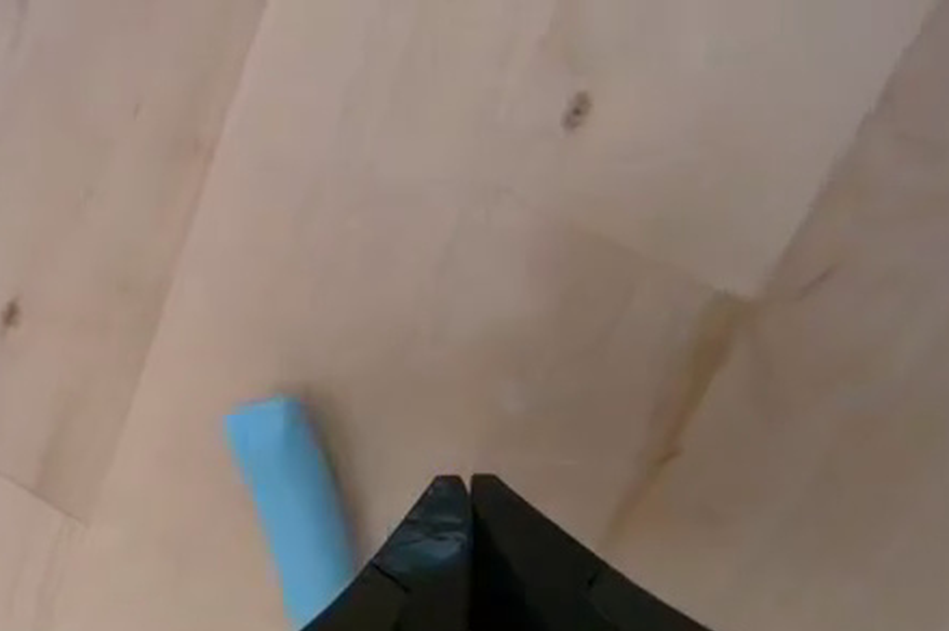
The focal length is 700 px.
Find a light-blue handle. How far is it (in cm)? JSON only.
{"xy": [273, 444], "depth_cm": 13.0}
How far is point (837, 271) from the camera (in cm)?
10.4
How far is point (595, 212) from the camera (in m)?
0.11
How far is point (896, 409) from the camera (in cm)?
10.5
